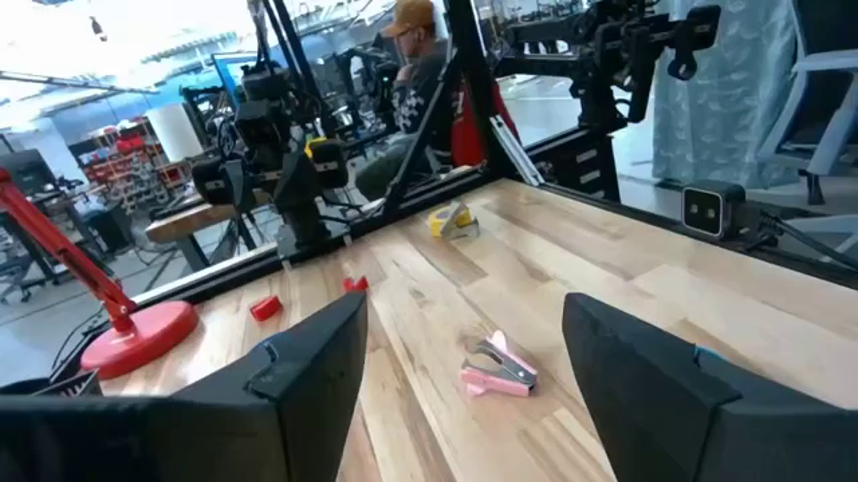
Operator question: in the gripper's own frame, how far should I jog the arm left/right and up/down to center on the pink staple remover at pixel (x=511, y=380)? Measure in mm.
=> Right 48 mm, then down 149 mm.
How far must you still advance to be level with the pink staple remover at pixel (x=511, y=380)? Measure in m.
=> 0.171 m.
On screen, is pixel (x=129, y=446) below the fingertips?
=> Yes.
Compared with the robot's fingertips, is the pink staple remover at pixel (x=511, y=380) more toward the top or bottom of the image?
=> Bottom.
